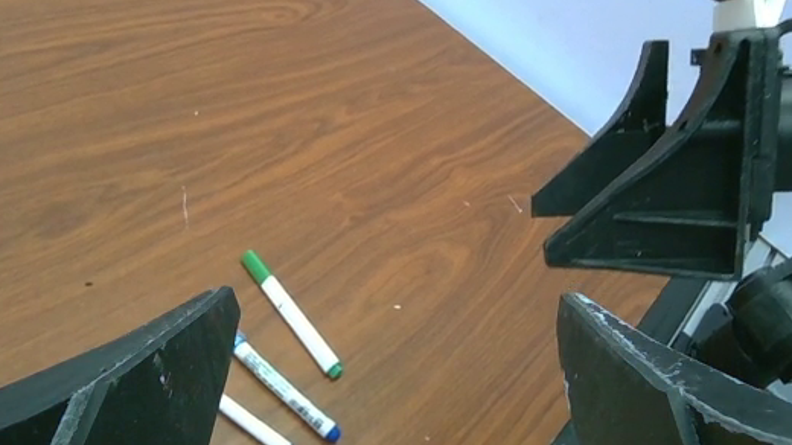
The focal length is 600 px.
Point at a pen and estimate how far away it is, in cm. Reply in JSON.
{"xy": [317, 346], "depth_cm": 43.6}
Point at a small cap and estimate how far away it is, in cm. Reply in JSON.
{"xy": [253, 262], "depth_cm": 46.4}
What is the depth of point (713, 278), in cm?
25.1
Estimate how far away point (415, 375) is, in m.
0.46
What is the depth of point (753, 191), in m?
0.24
